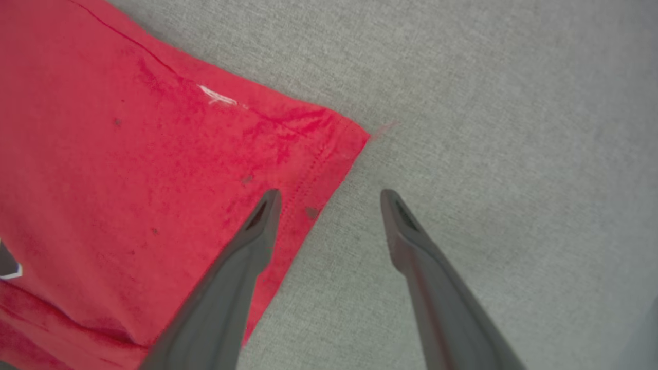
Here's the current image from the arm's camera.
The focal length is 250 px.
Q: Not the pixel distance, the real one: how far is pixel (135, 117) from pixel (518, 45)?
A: 21.9 cm.
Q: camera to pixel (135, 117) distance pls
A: 13.0 cm.
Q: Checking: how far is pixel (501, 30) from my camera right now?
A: 14.3 cm.
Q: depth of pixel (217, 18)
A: 12.9 cm.
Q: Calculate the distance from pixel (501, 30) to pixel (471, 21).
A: 2.0 cm.
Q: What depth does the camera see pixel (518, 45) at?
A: 14.4 cm.
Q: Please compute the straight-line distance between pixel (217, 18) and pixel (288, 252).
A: 13.1 cm.
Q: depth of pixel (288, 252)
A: 14.6 cm.
